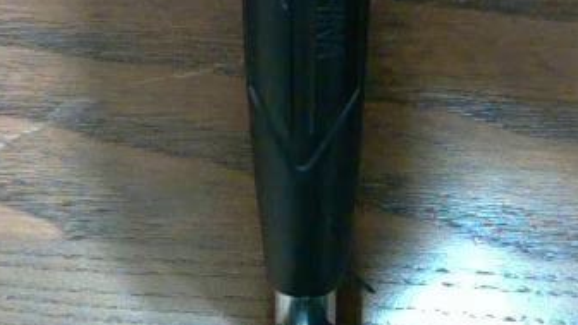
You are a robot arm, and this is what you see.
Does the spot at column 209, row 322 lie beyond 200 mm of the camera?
No
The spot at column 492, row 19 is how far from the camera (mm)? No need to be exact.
75
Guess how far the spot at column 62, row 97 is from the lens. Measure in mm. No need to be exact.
87
